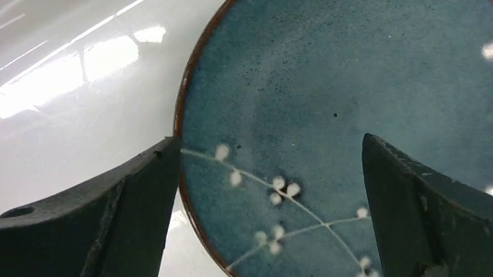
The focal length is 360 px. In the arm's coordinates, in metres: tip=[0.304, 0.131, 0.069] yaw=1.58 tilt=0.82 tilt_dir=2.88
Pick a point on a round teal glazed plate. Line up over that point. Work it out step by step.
Round teal glazed plate: pixel (362, 34)
Where the gripper would land: (250, 132)
Error right in the image ≈ 0.062 m
Error up in the image ≈ 0.051 m
Image right, in the arm's axes = (cos(yaw), sin(yaw)) = (cos(1.58), sin(1.58)) = (-0.009, 1.000)
Image up, in the arm's axes = (-sin(yaw), cos(yaw)) = (-1.000, -0.009)
Move = error right * image right + error up * image up = 0.062 * (-0.009, 1.000) + 0.051 * (-1.000, -0.009) = (-0.052, 0.062) m
Target = tip + move = (0.304, 0.131) + (-0.052, 0.062) = (0.252, 0.193) m
Distance to move = sqrt((-0.052)^2 + 0.062^2) = 0.081 m
Lined up already (within 0.02 m)? 0.081 >= 0.02, so no
